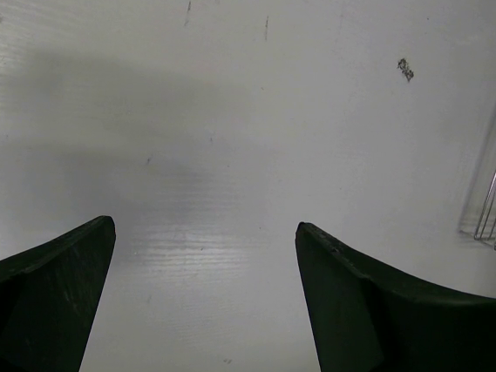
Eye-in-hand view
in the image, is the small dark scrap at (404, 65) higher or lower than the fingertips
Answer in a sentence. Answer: The small dark scrap at (404, 65) is higher in the image.
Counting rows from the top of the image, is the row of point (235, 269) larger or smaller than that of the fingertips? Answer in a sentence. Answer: The row number is larger for point (235, 269).
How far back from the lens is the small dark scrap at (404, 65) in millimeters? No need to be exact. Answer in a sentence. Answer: The small dark scrap at (404, 65) lies at roughly 338 millimetres from the camera.
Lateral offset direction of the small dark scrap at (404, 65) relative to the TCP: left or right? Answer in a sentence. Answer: Relative to my fingers, the small dark scrap at (404, 65) is on my right.
